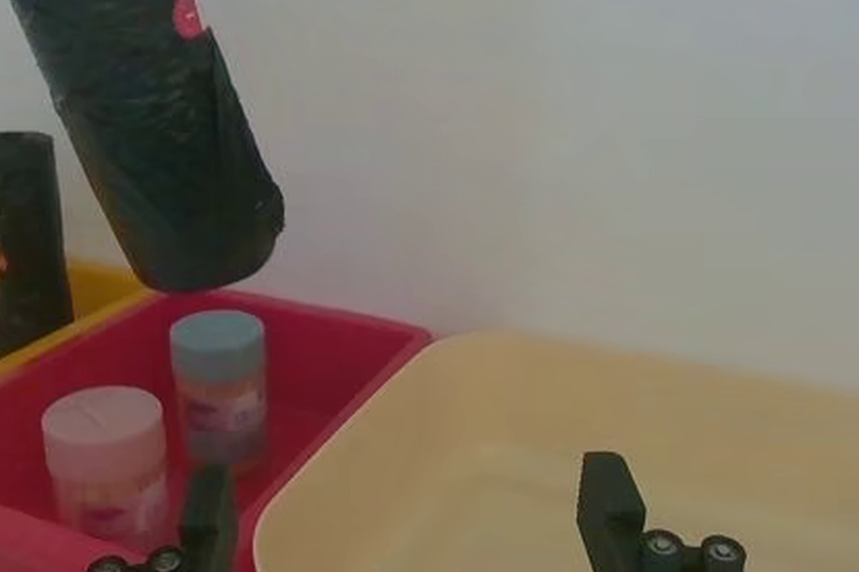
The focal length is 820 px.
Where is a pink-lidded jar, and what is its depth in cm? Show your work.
Pixel: (106, 456)
Edge pixels: (50, 472), (164, 466)
Size in the image = √((164 − 50)² + (472 − 466)²) = 114 px
True size ≈ 4.5 cm
Depth = focal length × true size ÷ size in the image = 820 × 4.5 ÷ 114 = 32.4 cm
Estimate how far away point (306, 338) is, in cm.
48.3
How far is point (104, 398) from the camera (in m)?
0.352
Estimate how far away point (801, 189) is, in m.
0.362
